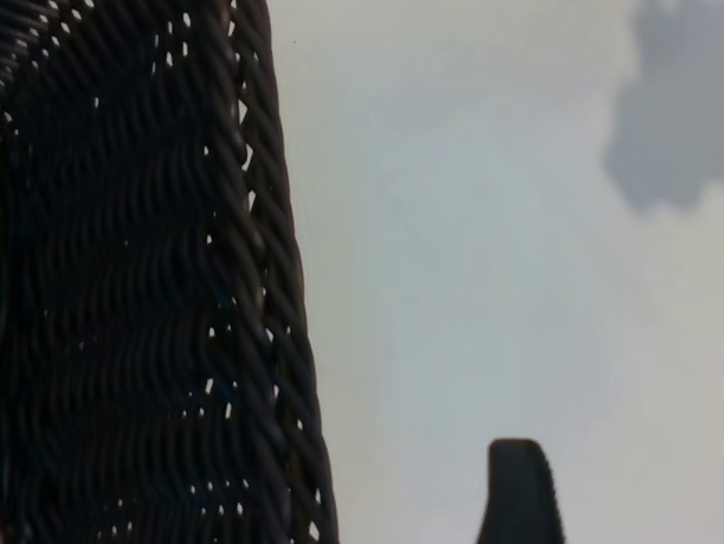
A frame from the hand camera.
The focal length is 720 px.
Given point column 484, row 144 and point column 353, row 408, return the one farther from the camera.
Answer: point column 484, row 144
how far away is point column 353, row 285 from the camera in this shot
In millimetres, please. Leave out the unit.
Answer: 218
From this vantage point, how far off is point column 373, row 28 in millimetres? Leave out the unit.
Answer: 240
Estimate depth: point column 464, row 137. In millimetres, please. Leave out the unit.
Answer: 251
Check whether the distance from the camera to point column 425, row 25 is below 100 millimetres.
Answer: no
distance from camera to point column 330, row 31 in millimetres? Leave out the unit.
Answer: 231
